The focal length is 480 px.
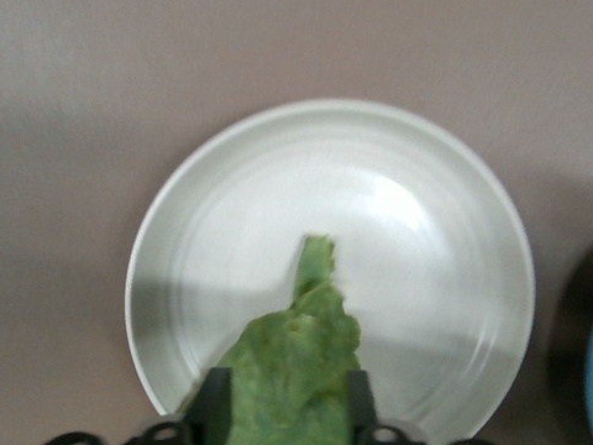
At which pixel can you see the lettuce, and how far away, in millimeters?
(290,402), 179 millimeters

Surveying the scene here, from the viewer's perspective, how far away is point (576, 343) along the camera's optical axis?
0.855ft

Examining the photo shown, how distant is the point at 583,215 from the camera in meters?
0.25

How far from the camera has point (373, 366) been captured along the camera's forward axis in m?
0.24

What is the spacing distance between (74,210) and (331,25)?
0.16 metres

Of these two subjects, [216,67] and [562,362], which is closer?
[216,67]

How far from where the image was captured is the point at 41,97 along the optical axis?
0.24 m

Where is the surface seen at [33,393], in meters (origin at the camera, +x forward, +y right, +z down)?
(0.257, -0.139, 0.091)

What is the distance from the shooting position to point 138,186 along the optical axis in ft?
0.80

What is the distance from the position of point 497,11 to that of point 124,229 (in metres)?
0.22

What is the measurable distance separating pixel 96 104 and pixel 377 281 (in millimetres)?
164

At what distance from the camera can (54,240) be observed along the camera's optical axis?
0.808 feet

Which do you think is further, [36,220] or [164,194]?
[36,220]

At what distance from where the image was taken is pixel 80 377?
256 millimetres

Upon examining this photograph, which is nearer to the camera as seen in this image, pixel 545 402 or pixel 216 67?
pixel 216 67

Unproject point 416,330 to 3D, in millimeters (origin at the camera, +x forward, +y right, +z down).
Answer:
(246, 63, 56)

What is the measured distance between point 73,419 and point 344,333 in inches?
6.38

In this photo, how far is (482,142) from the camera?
245 millimetres
